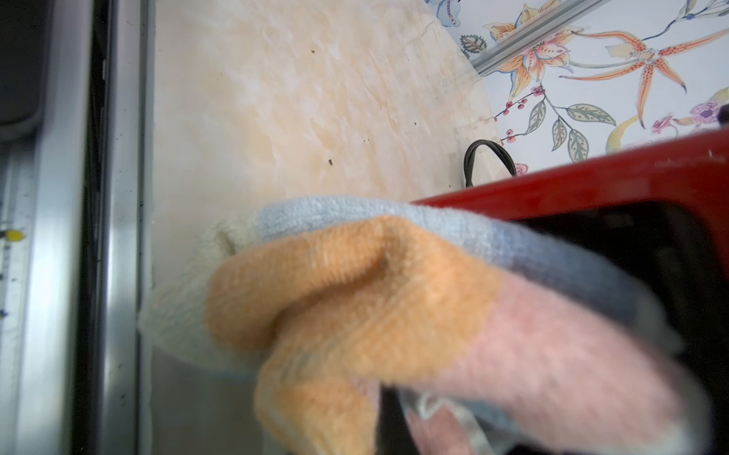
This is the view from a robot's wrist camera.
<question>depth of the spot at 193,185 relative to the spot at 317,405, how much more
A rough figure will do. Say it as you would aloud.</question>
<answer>two inches</answer>
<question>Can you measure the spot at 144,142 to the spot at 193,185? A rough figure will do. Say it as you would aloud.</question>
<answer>one inch</answer>
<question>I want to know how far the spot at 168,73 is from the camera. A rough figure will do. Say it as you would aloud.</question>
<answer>four inches</answer>
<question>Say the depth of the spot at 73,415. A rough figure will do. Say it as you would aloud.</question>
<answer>three inches</answer>
